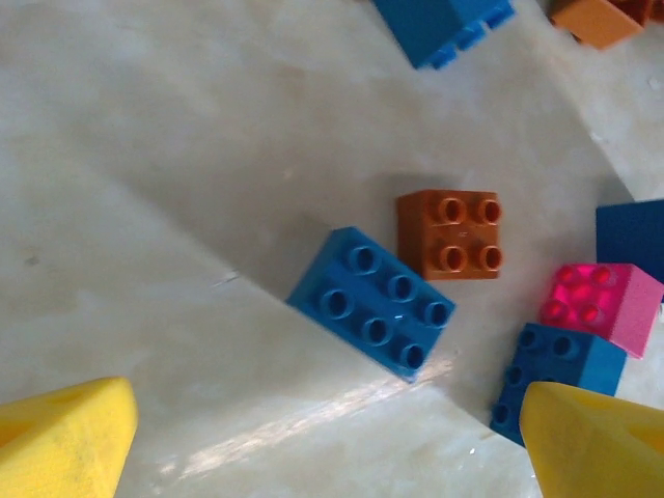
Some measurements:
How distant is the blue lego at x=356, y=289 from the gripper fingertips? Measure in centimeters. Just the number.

4.3

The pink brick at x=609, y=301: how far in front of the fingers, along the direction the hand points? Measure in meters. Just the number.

0.062

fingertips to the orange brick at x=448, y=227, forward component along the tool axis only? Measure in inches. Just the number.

2.4

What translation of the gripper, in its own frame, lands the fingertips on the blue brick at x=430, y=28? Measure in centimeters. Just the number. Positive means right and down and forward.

[3.5, -8.0, 9.2]

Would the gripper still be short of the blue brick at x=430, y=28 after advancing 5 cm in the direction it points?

Yes

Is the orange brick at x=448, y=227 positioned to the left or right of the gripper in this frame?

right

